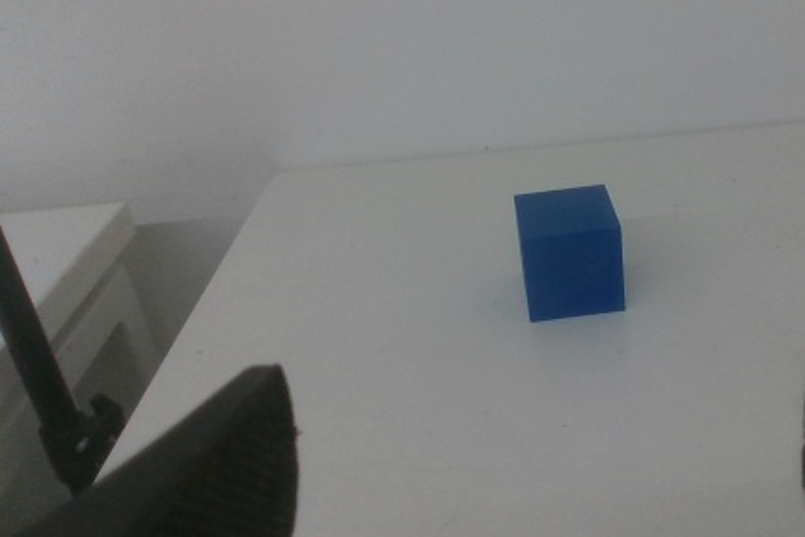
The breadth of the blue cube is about 49 mm.
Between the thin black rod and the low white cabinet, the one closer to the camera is the thin black rod.
